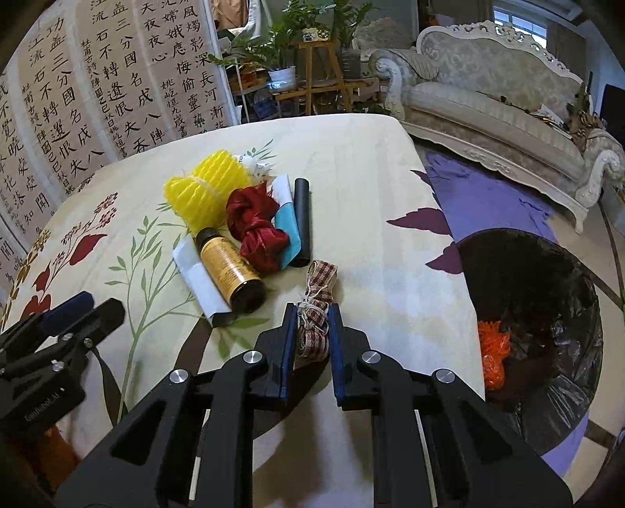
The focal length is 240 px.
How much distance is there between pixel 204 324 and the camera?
0.435ft

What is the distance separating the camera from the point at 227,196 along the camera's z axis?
6.80 inches

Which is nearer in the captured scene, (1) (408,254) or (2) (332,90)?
(1) (408,254)

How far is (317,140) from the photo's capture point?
0.277m

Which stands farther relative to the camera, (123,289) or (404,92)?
(404,92)

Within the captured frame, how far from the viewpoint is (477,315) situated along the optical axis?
0.912 ft

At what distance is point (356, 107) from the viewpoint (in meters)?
1.402

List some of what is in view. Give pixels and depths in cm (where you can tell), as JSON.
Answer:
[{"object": "calligraphy screen", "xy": [97, 97]}, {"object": "pale sofa", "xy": [488, 109], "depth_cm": 93.9}, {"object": "black bag", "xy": [547, 312]}, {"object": "flowered tablecloth", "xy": [371, 195], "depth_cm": 19.0}, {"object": "orange net", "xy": [494, 351]}]

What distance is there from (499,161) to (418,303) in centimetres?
155.9

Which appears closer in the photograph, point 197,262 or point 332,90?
point 197,262

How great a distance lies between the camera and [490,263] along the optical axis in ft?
0.809

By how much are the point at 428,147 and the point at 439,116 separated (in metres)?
0.302

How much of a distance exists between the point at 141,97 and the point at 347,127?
983 millimetres

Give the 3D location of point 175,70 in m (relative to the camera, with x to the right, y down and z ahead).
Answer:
(-0.608, -0.799, 0.698)

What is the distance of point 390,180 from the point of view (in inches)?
7.94

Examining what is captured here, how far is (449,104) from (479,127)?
22.6 centimetres

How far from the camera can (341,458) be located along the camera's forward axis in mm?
79

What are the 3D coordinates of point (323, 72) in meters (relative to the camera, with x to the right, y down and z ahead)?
(0.058, -1.024, 1.094)
